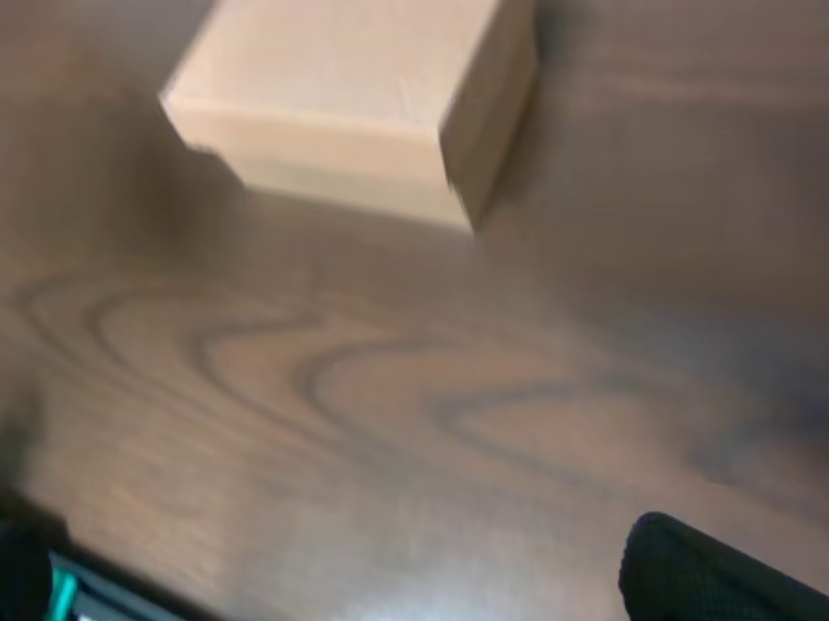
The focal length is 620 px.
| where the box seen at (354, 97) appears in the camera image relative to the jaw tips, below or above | Above. |
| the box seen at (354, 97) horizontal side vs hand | Right. |
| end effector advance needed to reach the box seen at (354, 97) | 0.29 meters. |
